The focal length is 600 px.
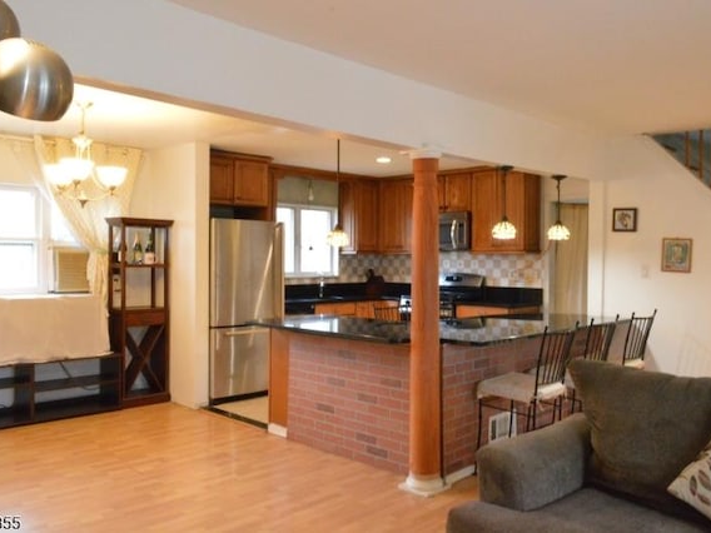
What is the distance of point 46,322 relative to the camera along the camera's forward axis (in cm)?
513

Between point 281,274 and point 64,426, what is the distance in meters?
2.36

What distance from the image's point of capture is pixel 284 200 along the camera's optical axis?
719cm

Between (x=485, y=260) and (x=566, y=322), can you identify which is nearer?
(x=566, y=322)

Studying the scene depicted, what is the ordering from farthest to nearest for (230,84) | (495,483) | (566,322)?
(566,322) > (230,84) > (495,483)

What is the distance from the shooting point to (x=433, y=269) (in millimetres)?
3763

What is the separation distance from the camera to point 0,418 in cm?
501

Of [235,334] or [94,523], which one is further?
[235,334]

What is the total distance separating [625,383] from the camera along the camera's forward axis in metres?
2.48

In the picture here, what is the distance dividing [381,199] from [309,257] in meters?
1.22

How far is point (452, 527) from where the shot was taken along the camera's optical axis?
2.23 m

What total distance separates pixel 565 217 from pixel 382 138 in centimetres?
405

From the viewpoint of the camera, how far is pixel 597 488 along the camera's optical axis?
243 centimetres

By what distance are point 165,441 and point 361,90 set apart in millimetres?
2991

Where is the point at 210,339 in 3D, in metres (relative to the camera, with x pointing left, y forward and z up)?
(1.34, 5.61, -0.68)

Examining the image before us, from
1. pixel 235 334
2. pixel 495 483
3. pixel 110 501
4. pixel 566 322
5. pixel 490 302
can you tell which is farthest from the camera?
pixel 490 302

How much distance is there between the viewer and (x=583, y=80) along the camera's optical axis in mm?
3612

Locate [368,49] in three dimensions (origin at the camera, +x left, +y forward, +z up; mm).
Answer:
(-68, 3110, 1117)

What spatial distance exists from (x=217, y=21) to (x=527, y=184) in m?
4.50

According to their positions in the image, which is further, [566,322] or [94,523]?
[566,322]

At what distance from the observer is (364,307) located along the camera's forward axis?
7.38m

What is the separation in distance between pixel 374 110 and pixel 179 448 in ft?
9.14

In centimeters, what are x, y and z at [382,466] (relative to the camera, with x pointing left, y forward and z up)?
(-18, 399, -132)
